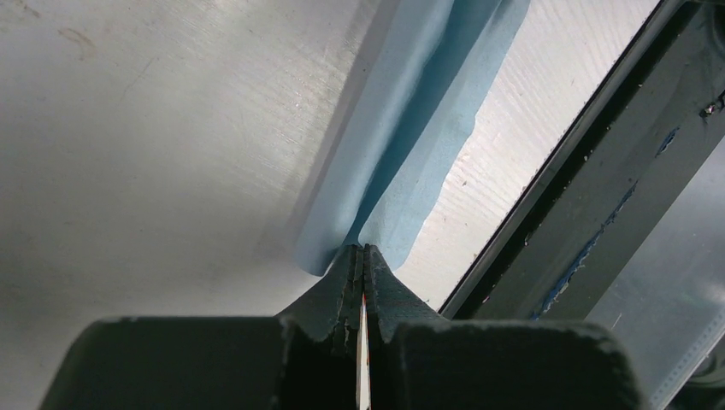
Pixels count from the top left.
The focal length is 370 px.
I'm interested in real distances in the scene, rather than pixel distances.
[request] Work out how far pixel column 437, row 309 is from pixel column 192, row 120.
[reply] 6.1 in
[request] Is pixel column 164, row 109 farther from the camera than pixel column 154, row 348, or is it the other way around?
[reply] Pixel column 164, row 109
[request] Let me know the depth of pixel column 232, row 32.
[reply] 4.3 in
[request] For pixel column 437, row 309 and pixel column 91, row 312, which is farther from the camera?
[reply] Pixel column 437, row 309
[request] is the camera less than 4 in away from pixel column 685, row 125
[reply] No
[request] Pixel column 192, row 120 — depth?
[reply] 4.5 in
